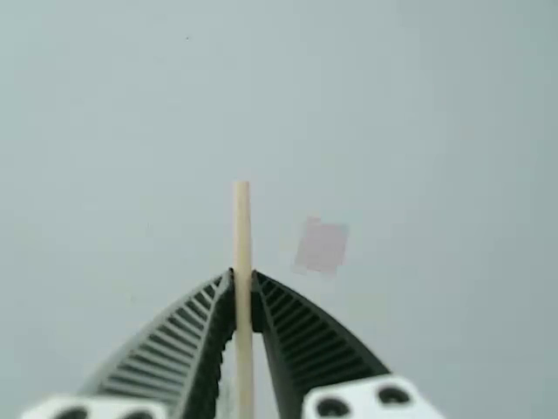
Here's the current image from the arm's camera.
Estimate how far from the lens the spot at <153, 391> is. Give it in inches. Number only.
3.1
